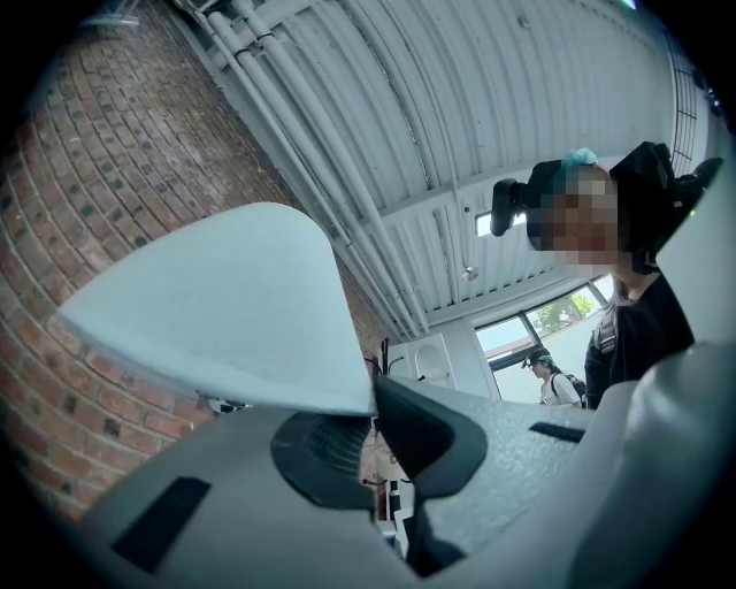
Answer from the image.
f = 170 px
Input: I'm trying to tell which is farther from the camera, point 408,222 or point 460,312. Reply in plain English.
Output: Point 460,312.
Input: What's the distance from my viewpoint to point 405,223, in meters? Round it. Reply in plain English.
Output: Point 405,223 sits about 1.7 metres away.
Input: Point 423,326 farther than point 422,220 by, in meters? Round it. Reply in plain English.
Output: Close to 0.6 metres.
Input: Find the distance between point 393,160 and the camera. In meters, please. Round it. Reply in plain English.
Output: Maybe 1.2 metres.
